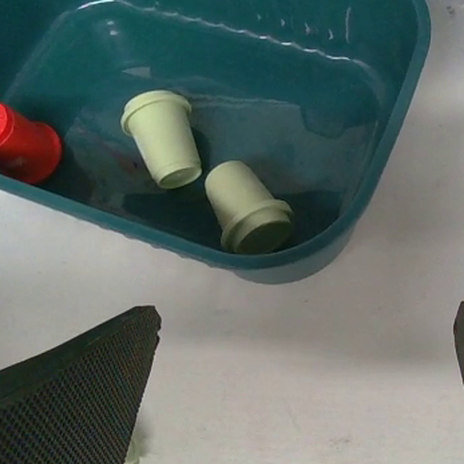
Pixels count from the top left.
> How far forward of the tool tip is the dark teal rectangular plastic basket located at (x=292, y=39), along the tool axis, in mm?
That'd be 205 millimetres.
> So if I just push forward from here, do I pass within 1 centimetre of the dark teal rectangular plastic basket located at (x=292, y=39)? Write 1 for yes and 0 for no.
0
